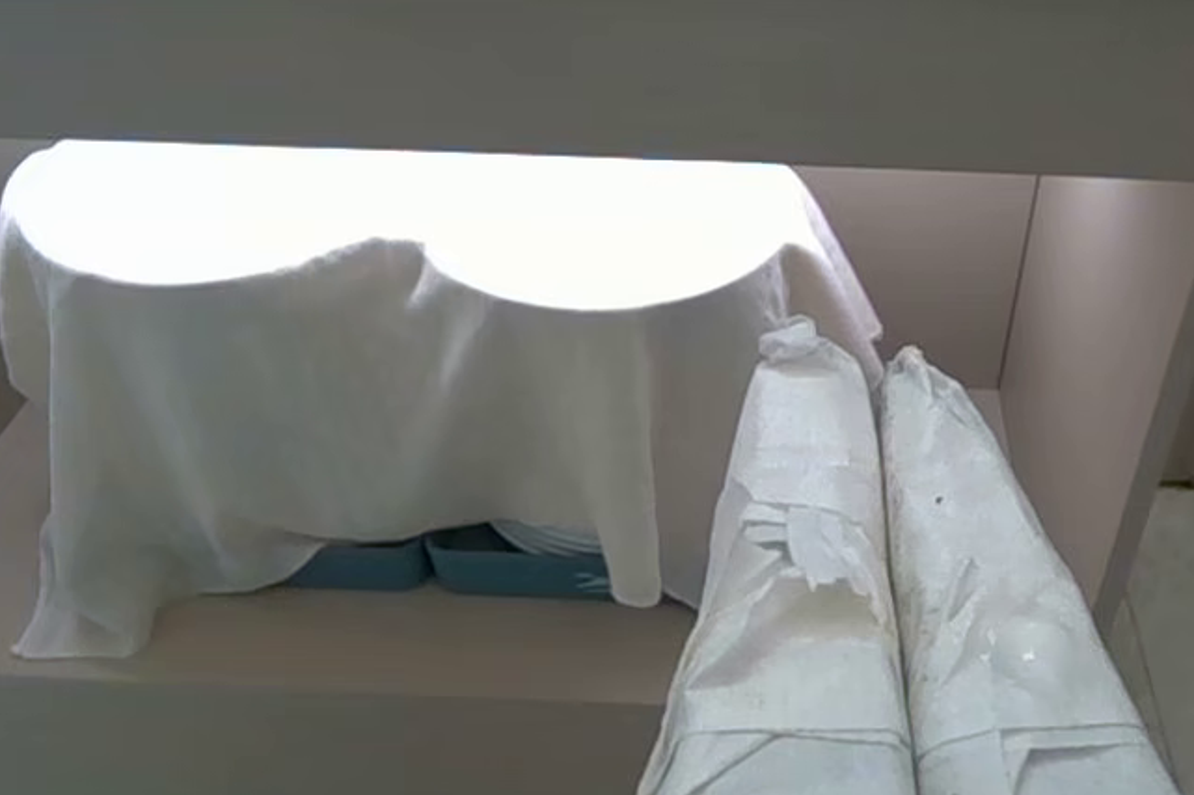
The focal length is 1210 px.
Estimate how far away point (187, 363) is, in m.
0.75
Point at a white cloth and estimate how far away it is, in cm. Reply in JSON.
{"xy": [352, 345], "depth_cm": 75.5}
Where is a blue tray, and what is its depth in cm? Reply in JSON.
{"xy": [384, 568], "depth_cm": 86.4}
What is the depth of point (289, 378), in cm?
76.1
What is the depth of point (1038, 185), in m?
0.94
